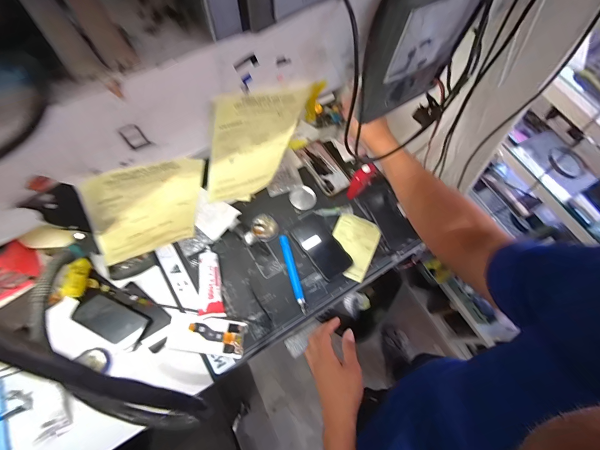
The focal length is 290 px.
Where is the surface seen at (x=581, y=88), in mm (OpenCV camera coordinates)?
(503, -244, 520)

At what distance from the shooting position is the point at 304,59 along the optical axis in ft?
0.851

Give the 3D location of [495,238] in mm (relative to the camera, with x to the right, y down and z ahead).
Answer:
(261, 18, 388)

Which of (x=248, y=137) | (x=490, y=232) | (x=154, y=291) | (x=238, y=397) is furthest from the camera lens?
(x=238, y=397)

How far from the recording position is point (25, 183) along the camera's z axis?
0.209m

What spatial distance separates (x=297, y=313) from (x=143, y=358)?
12.66 inches

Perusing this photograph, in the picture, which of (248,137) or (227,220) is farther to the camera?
(227,220)

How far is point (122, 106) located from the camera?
0.201m

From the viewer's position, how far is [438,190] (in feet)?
1.486

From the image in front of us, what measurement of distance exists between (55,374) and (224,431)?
2.335 ft

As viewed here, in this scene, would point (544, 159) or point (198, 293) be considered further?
point (544, 159)

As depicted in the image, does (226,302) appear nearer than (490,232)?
No

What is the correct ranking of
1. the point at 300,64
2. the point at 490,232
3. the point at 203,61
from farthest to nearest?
1. the point at 490,232
2. the point at 300,64
3. the point at 203,61

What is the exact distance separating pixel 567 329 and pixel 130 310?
70.1 cm

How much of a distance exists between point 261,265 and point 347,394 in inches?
13.00

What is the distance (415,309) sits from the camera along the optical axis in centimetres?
135.3

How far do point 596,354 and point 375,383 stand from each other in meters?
1.140

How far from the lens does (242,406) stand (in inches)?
44.99

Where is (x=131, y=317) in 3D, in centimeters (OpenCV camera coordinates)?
(-35.4, 19.6, 61.4)

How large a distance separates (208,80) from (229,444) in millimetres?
826

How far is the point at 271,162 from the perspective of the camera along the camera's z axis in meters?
0.362

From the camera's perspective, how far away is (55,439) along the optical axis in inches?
21.43

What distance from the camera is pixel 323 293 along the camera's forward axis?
0.656m
